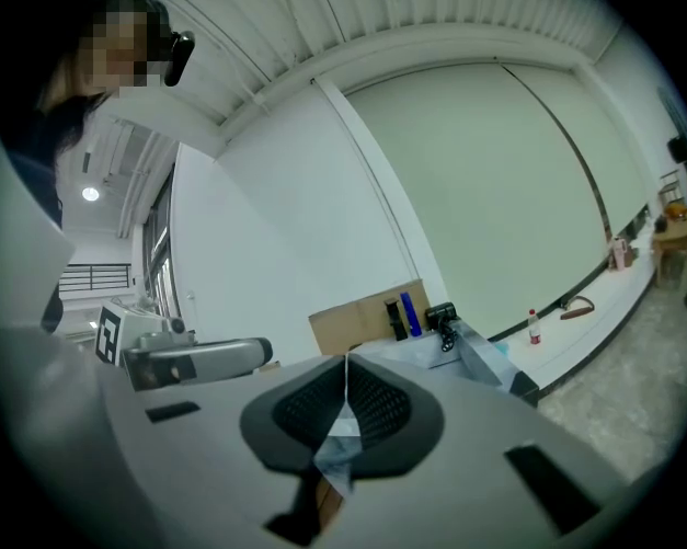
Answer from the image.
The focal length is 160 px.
1. How much distance separates the camera from the spot at 441,316? A rough figure will do. Answer in a sentence.
It's roughly 57 cm from the lens.
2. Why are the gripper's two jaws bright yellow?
The gripper's jaws aren't yellow; they are black.
3. Can you tell how far the surface at 294,149 is from the camera? A rough figure will do. Tell me briefly.
Maybe 90 cm.
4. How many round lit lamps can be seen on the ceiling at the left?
There is one round lit lamp.
5. Not the pixel distance, the real one: how far is the surface at 298,143 from the surface at 235,249? A rough figure will do. Tell me briefly.
84 cm or so.
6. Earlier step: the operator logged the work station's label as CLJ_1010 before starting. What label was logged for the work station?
CLJ_1010
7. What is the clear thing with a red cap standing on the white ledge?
A plastic bottle
8. What's the distance between the surface at 254,191 and the spot at 441,316? A rough figure will do. Answer in a sentence.
My estimate is 130 cm.
